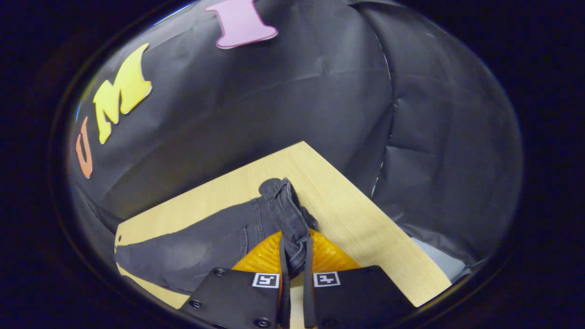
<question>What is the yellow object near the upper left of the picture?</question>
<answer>It is a yellow cutout of the letter M.</answer>
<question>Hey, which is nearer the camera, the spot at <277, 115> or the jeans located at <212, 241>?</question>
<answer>The jeans located at <212, 241>.</answer>
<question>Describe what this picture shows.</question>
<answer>A fisheye view shows a gripper with orange fingers pinching a dark garment on a light wooden board, with black sheeting and colourful cutout letters behind it.</answer>
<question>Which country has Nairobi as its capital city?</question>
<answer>Nairobi is the capital of Kenya.</answer>
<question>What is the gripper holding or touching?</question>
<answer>A dark fabric garment</answer>
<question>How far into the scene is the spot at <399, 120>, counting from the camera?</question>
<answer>About 49.3 centimeters.</answer>
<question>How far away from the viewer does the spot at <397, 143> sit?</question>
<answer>About 55.6 centimeters.</answer>
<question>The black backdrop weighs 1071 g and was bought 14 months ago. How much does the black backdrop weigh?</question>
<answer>1071 g</answer>
